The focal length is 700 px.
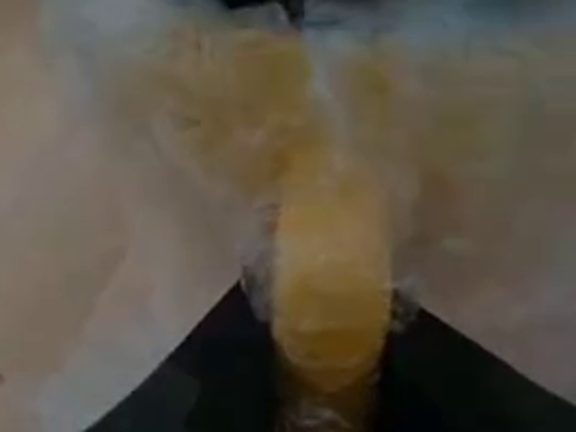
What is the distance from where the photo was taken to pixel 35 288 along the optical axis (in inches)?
8.02

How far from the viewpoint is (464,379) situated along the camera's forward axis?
7.2 cm

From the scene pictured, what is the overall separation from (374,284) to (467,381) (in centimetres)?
1.5

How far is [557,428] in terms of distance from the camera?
0.207 ft

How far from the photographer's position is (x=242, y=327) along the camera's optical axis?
84 mm

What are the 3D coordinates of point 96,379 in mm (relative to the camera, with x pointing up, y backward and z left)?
(-43, -182, 51)

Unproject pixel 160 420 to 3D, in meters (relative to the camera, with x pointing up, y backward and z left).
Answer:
(-0.018, -0.062, 0.011)

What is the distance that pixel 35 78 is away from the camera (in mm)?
277

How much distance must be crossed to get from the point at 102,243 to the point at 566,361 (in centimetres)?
13.3

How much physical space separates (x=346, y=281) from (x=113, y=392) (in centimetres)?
11.8

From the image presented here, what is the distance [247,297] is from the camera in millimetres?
97

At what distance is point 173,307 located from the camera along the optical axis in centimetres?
19.6

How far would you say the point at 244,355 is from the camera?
76 millimetres

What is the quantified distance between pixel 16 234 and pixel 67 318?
0.041 meters

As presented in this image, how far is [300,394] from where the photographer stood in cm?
8.3

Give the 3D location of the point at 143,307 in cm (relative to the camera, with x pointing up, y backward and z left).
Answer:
(-2.6, -19.7, 4.1)
